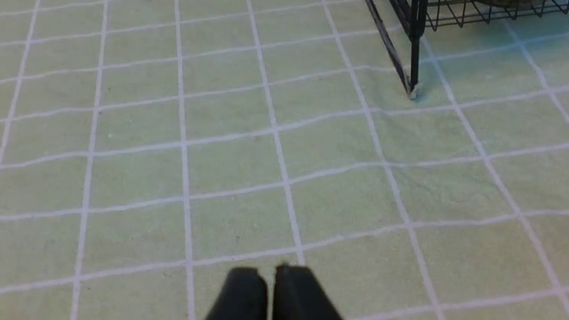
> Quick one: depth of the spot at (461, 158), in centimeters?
33.5
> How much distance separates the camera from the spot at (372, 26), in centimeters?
42.5
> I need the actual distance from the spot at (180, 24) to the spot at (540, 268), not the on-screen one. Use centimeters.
26.4
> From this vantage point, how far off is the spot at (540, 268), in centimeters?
28.7
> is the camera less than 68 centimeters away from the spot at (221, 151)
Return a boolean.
true
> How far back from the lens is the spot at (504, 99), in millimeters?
366
